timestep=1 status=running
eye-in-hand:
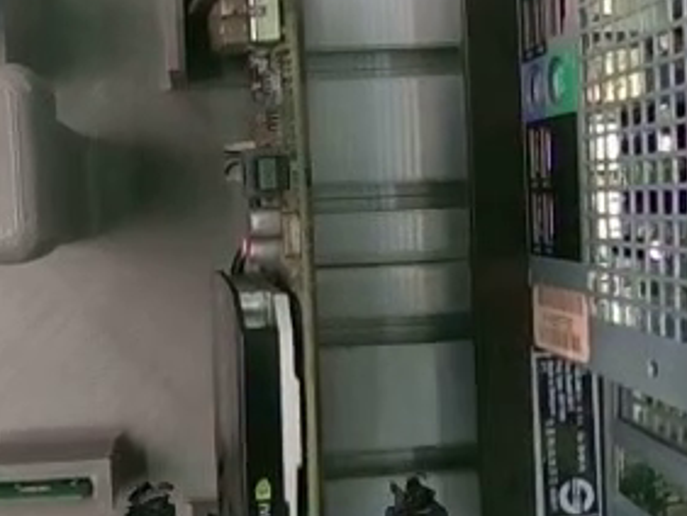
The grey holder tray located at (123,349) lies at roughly 0.275 m from the camera.
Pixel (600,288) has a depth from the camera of 0.232 m.
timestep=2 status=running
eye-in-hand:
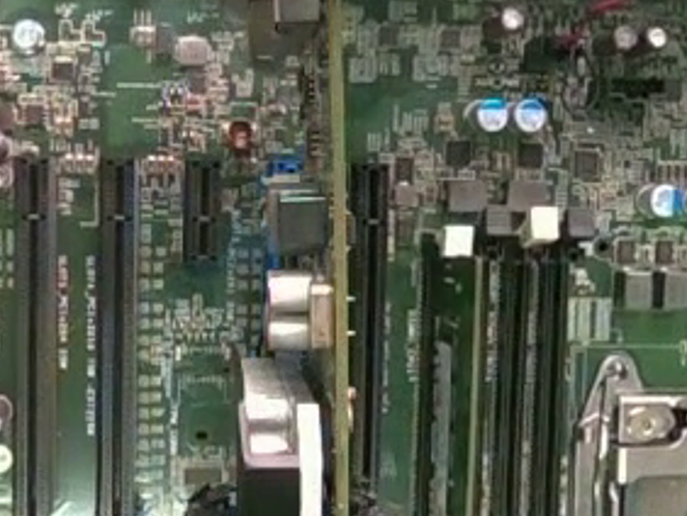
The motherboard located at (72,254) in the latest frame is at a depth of 0.233 m.
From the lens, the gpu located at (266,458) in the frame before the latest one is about 0.205 m away.
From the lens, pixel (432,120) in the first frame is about 0.288 m away.
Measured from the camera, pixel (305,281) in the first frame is 0.208 m away.
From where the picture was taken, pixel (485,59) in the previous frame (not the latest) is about 0.272 m away.
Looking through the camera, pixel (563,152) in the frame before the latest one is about 0.248 m away.
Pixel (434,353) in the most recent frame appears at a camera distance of 0.245 m.
